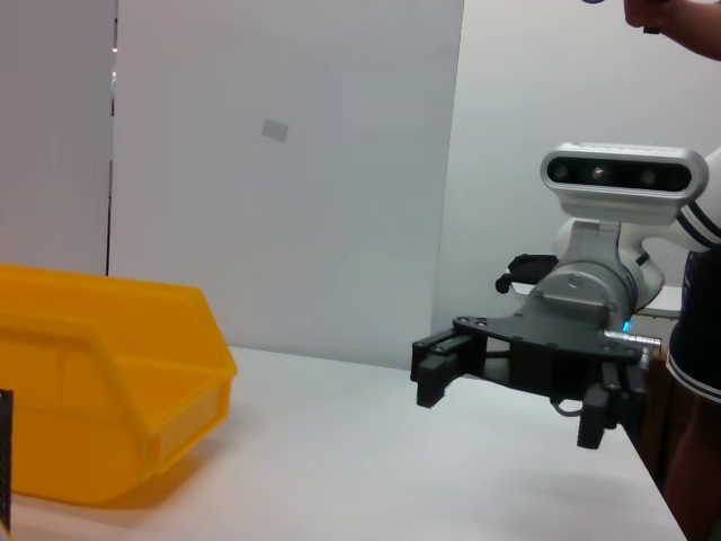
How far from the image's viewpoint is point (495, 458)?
1.818 ft

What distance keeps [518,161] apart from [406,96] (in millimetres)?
2001

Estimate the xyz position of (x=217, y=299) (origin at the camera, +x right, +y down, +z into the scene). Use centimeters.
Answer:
(-16.6, 3.1, 84.4)

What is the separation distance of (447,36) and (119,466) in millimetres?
571

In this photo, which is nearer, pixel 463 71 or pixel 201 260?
pixel 201 260

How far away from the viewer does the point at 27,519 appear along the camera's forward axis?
0.404m

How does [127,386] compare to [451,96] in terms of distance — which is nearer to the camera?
[127,386]

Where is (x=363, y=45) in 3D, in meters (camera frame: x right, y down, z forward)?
(0.012, -0.258, 0.780)

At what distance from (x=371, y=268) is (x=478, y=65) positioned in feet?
6.773

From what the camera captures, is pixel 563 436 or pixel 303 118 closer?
pixel 563 436

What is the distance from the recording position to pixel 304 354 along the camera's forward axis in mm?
830

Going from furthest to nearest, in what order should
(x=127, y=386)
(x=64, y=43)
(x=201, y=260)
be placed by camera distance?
(x=201, y=260)
(x=64, y=43)
(x=127, y=386)

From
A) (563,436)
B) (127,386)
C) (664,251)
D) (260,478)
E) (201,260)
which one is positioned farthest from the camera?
(664,251)

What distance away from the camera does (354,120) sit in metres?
0.791

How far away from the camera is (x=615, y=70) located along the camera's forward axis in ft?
8.473

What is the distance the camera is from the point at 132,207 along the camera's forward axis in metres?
0.849

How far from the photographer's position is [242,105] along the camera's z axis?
811 millimetres

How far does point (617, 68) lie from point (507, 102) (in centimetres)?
41.2

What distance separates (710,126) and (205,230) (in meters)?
2.338

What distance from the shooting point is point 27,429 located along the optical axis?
41.5cm

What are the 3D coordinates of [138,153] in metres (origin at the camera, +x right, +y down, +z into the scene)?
(-0.261, -0.146, 0.839)

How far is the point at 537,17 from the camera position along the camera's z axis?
2.595m

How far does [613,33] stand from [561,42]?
18.5 centimetres
